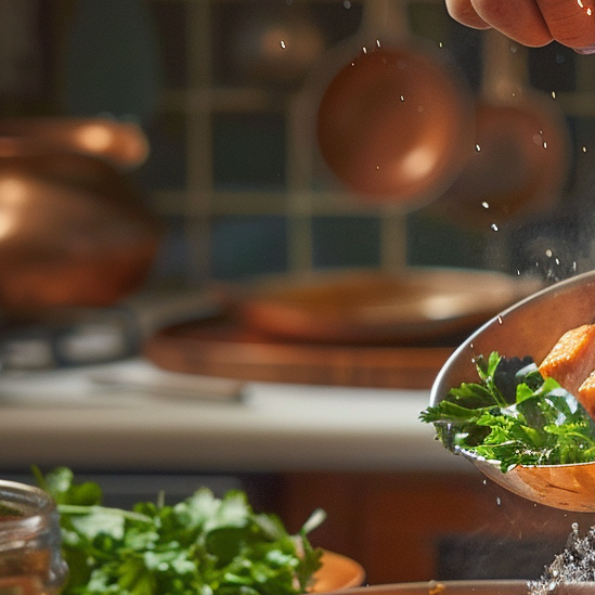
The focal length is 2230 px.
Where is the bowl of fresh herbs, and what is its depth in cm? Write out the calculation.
Position in the image: (171, 572)
Edge pixels: (63, 590), (353, 560)
Size in pixels = √((353 - 63)² + (590 - 560)²) = 292 px
Actual size ≈ 13.4 cm
Depth = focal length · actual size / size in pixels = 2230 · 13.4 / 292 = 102.3 cm
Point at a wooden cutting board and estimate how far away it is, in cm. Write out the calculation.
Position in the image: (290, 357)
Edge pixels: (145, 346), (439, 370)
Size in pixels = √((439 - 145)² + (370 - 346)²) = 295 px
Actual size ≈ 23.5 cm
Depth = focal length · actual size / size in pixels = 2230 · 23.5 / 295 = 177.6 cm
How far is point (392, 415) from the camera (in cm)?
171.6
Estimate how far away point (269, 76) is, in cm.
225.6
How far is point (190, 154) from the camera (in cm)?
230.8
